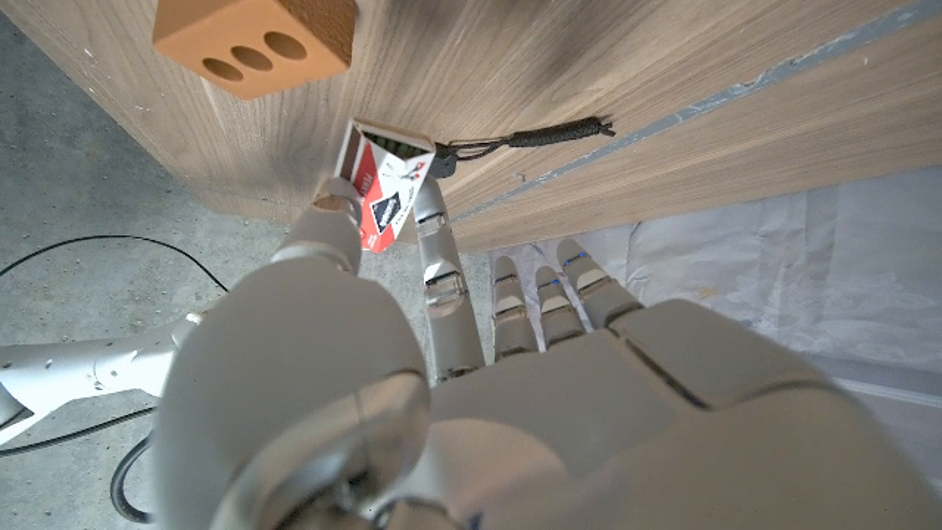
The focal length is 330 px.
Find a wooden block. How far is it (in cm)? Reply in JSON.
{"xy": [253, 37], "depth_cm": 17.0}
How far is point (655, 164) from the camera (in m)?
0.360
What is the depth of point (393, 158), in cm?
12.3
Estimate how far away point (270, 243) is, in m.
0.850
